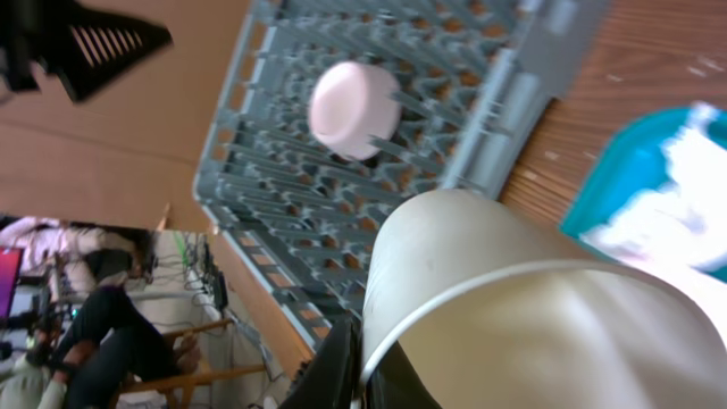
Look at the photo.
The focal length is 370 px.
From the viewpoint of this shot, is point x=310, y=21 under 0.4 metres away? no
Let me know the depth of point x=328, y=290. Answer in metres. 0.497
I need to know: is point x=567, y=151 nearer the camera than point x=95, y=175 is? yes
what depth is point x=684, y=100 at
Answer in metres. 0.282
Tell me how far into the scene point x=651, y=117 sits, measured from the camera. Answer in metres. 0.280
Give me the range from the camera to point x=703, y=19. Answer in metres. 0.282
